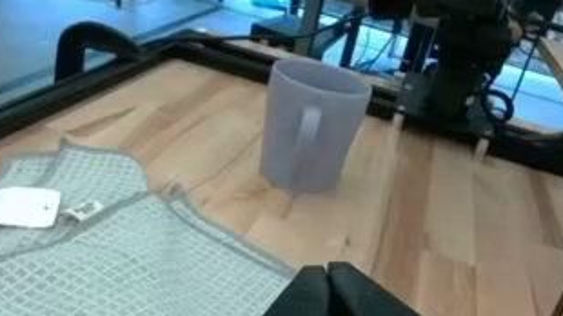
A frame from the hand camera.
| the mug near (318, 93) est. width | 8 centimeters |
